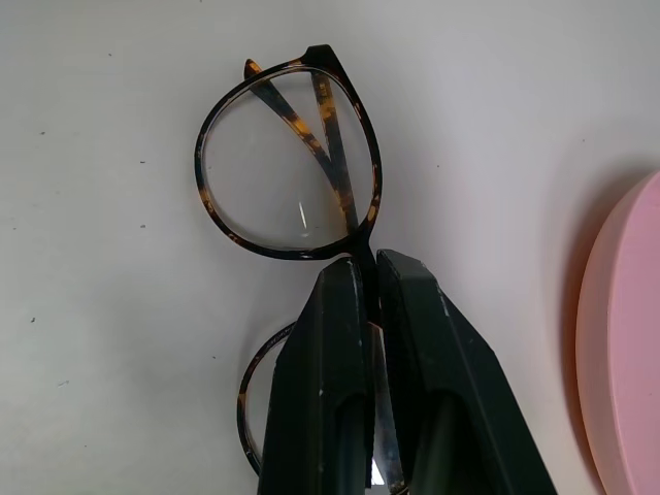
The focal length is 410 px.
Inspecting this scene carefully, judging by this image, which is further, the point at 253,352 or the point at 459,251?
the point at 459,251

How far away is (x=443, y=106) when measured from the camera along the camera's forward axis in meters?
0.15

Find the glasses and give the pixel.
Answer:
(290, 164)

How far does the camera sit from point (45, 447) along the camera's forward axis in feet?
0.28

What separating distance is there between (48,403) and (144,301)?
0.03m

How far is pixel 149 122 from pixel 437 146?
0.318ft

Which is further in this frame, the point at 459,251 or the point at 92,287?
the point at 459,251

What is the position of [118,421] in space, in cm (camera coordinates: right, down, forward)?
(-4.6, 3.9, 9.0)

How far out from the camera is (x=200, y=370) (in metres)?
0.10

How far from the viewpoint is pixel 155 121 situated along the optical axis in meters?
0.10

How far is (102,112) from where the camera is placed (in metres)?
0.10

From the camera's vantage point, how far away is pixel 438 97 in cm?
15.2

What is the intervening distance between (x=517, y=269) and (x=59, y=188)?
0.515 feet

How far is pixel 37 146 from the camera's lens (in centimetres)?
9.0

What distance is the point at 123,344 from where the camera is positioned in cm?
9.3

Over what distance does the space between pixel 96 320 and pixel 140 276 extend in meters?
0.01

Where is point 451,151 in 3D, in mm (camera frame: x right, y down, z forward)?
(47, -36, 152)

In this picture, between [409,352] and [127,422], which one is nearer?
[409,352]
